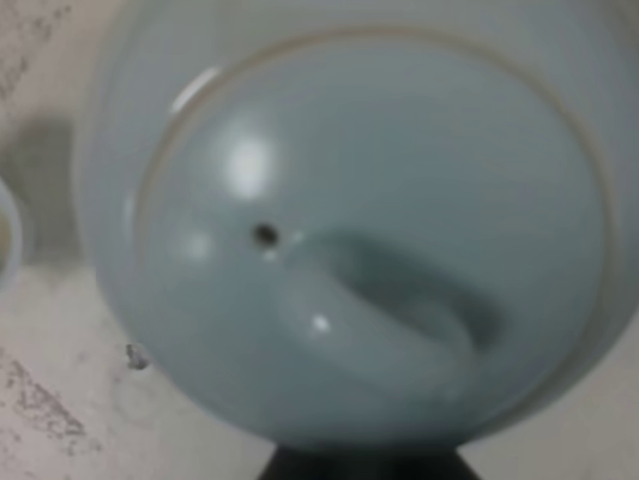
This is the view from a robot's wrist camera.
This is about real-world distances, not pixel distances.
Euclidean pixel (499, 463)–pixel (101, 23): 0.215 m
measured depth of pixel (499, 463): 0.264 m
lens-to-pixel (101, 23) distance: 0.270 m
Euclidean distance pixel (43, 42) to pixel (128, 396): 0.135 m
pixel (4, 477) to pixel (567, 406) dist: 0.213 m
